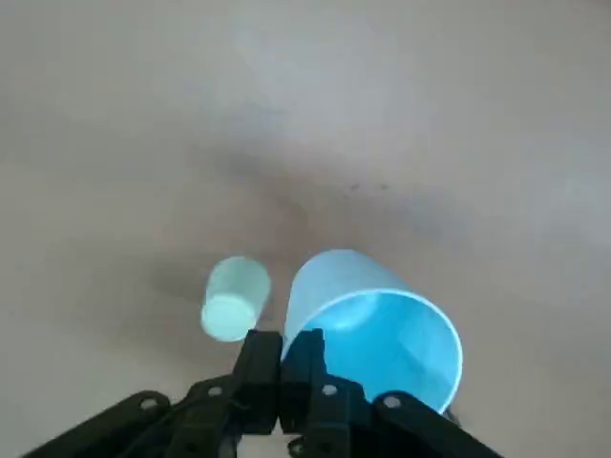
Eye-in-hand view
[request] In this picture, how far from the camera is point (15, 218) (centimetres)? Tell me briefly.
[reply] Around 42.2 cm.
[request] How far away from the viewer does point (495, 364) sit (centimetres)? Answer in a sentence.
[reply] It's 49.9 cm away.
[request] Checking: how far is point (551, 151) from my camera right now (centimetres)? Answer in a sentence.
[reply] Point (551, 151) sits about 41.5 cm away.
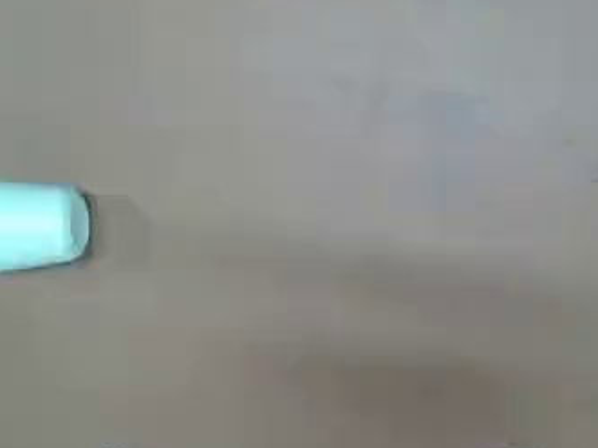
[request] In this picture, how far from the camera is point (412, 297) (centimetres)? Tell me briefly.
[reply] Around 55.1 cm.
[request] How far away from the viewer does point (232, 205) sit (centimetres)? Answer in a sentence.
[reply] It's 56.8 cm away.
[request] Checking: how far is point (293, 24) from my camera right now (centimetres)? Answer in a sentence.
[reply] Point (293, 24) sits about 54.6 cm away.
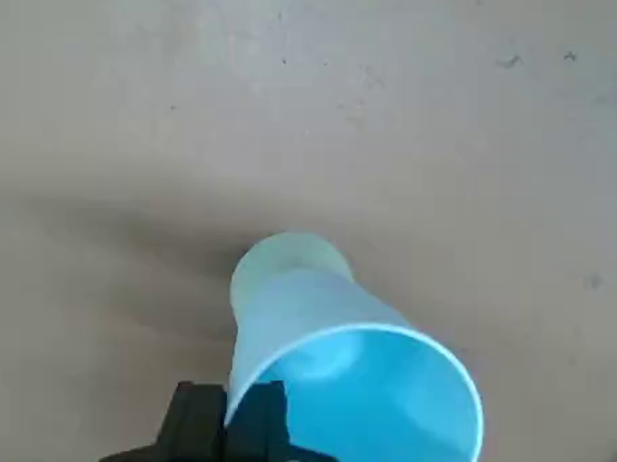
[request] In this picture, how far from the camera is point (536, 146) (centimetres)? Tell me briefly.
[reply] Around 31.9 cm.
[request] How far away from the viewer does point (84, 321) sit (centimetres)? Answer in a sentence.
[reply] It's 30.5 cm away.
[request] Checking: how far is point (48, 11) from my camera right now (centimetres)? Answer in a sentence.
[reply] Point (48, 11) sits about 27.0 cm away.
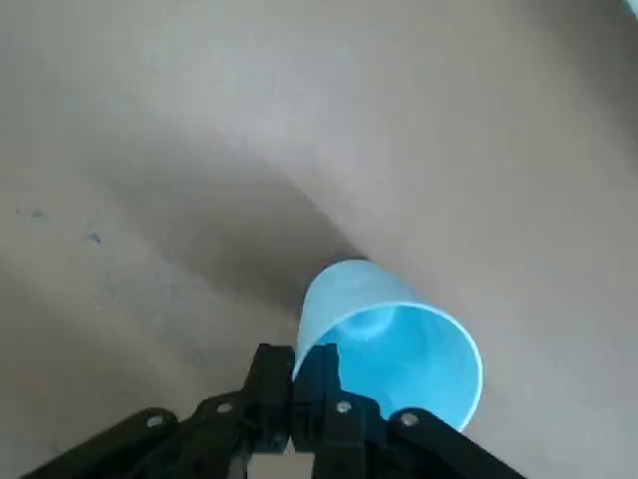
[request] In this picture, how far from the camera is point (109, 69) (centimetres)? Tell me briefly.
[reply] Around 20.4 cm.
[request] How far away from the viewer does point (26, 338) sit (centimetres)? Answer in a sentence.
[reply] It's 22.3 cm away.
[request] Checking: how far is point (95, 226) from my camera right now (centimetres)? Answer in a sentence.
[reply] Point (95, 226) sits about 21.6 cm away.
